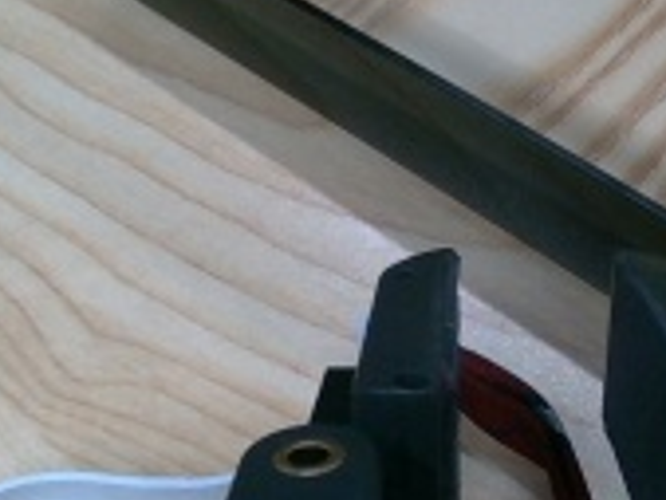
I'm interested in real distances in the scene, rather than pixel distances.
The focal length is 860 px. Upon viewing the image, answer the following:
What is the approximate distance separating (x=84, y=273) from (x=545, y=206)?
0.274ft

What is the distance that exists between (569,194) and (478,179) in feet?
0.068

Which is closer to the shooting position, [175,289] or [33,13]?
[175,289]

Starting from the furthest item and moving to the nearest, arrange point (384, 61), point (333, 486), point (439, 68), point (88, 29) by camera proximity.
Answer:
point (88, 29), point (439, 68), point (384, 61), point (333, 486)

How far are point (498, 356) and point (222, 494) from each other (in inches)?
1.92

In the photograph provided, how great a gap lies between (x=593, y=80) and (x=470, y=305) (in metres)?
0.048

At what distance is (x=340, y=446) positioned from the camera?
74 millimetres

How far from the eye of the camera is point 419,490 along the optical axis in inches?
3.01

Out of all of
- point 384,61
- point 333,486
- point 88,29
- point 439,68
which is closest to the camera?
point 333,486

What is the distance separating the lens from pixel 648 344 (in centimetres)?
8.4

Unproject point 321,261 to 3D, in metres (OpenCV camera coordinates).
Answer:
(-0.001, 0.002, 0.154)

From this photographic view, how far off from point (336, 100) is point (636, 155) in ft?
0.181

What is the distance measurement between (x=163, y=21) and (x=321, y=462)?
0.458 ft

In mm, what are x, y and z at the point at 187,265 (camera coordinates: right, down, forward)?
(-25, 3, 159)

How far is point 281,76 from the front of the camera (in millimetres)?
170

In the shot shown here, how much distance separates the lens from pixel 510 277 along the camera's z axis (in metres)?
0.145

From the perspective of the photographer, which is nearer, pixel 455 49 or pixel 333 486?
pixel 333 486

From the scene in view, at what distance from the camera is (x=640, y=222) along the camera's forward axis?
0.382 feet

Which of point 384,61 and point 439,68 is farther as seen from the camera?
point 439,68

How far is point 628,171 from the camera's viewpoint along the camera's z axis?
0.466ft

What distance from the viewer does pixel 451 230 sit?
5.99 inches

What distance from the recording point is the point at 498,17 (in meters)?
0.165

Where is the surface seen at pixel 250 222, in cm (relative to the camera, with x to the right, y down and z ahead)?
(-1.4, -0.5, 16.1)
